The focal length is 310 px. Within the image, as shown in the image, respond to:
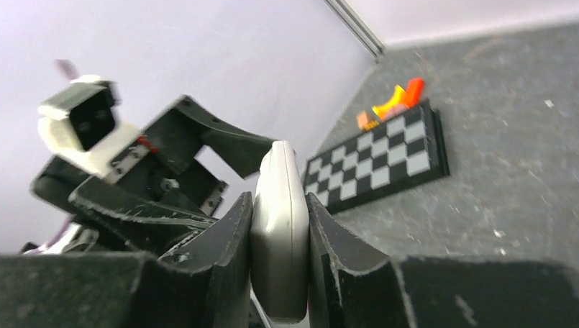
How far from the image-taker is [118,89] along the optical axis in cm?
69.2

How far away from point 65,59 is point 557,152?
87.5 centimetres

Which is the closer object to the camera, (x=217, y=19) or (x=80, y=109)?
(x=80, y=109)

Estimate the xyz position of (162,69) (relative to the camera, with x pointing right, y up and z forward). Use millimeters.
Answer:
(-299, 222, 720)

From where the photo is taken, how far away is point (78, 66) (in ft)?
2.143

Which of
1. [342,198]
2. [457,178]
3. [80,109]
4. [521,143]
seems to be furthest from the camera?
[342,198]

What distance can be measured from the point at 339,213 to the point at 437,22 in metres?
0.476

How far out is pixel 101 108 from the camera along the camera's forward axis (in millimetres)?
244

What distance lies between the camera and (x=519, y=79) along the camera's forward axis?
0.494 m

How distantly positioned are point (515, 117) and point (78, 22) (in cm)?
83.0

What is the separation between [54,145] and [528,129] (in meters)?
0.562

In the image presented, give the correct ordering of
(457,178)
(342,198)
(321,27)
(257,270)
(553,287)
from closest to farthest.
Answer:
(553,287) < (257,270) < (457,178) < (342,198) < (321,27)

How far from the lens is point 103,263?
0.109ft

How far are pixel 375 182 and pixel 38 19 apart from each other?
0.736 meters

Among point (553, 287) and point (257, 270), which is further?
point (257, 270)

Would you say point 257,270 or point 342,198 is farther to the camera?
point 342,198

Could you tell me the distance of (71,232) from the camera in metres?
0.377

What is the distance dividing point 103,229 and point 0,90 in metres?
0.533

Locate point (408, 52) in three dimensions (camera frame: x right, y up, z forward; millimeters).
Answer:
(293, 273, 765)

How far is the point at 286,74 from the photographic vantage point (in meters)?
0.844

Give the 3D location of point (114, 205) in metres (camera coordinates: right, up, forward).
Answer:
(-0.121, -0.029, 0.212)

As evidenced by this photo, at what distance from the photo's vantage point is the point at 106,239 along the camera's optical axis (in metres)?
0.329

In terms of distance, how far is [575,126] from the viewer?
399 mm
